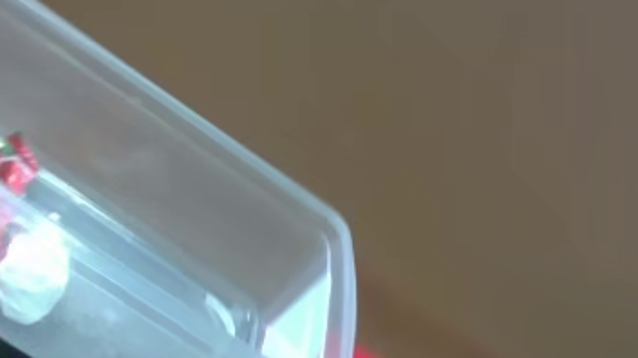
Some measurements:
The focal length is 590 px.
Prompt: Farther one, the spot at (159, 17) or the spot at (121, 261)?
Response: spot at (159, 17)

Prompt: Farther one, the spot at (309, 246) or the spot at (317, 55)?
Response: spot at (317, 55)

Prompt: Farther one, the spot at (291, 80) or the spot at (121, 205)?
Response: spot at (291, 80)

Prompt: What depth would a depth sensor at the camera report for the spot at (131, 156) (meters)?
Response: 0.382

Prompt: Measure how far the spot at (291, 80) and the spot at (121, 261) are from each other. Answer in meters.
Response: 0.287

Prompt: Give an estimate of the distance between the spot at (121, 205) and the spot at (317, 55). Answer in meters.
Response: 0.267

